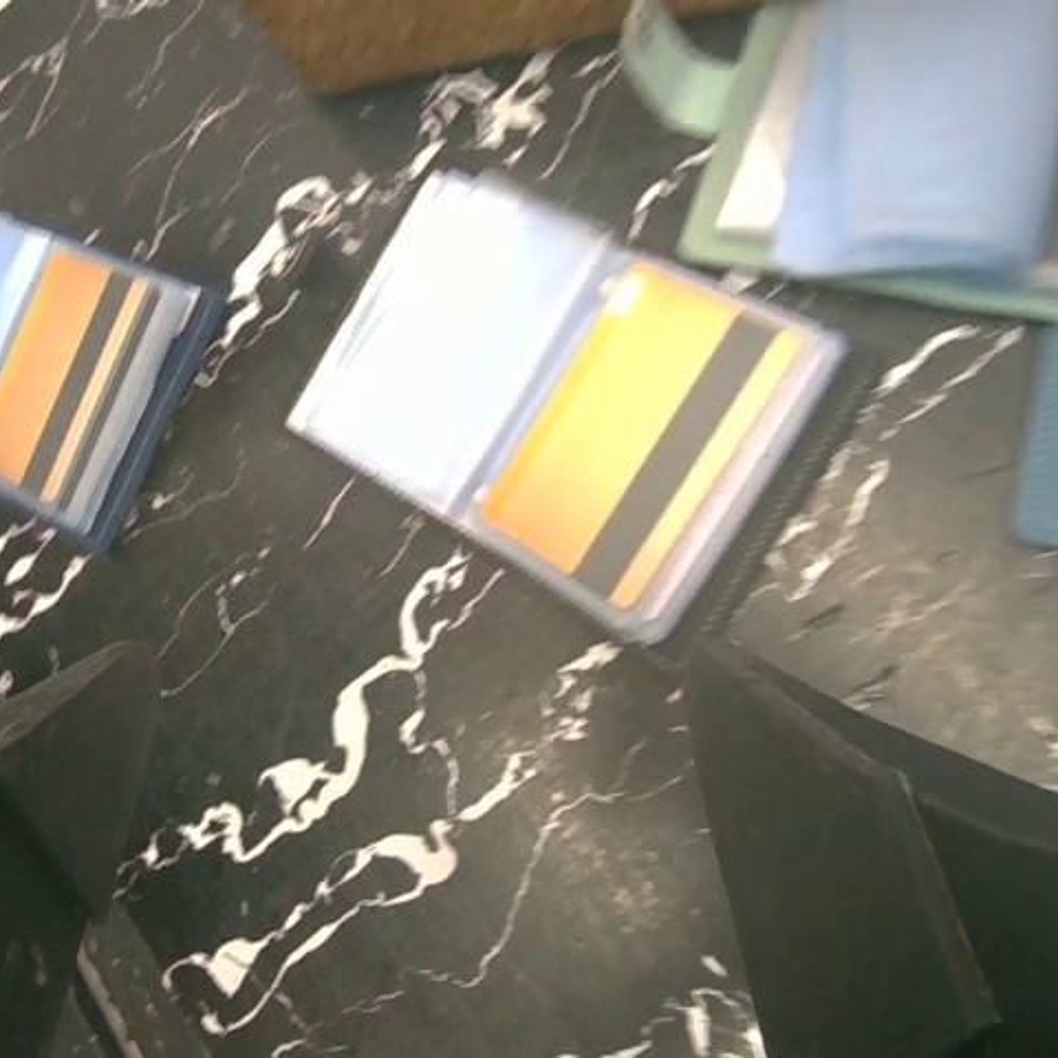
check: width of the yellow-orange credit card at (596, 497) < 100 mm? Yes
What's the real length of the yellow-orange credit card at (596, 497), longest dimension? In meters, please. Approx. 0.087 m
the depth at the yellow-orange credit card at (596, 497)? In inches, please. Approx. 10.5 in
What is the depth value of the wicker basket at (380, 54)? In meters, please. Approx. 0.307 m
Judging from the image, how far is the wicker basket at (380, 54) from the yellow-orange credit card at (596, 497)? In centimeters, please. Approx. 16.2 cm
